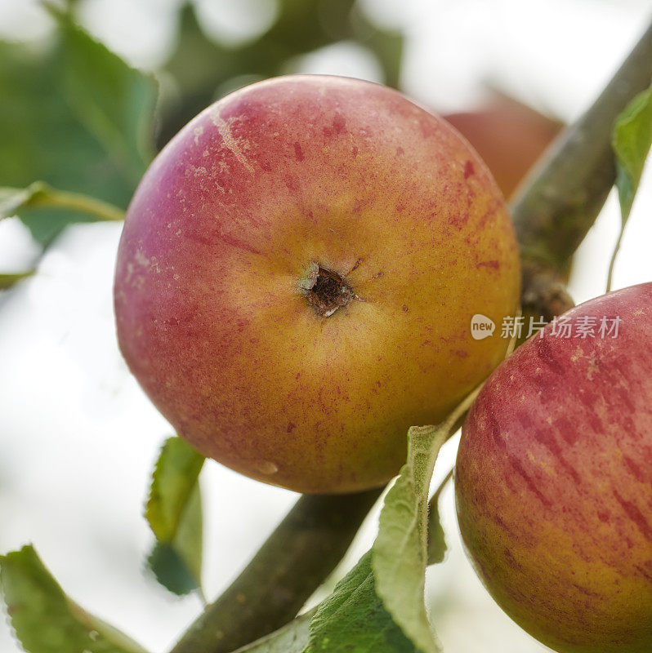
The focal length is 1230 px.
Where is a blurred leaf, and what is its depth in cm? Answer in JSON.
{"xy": [176, 517], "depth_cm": 26.8}
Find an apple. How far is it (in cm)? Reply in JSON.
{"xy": [314, 278], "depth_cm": 21.6}
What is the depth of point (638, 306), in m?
0.209
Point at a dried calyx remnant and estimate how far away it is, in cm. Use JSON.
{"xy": [326, 290], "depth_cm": 21.7}
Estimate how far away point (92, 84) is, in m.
0.341
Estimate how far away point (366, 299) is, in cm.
21.5
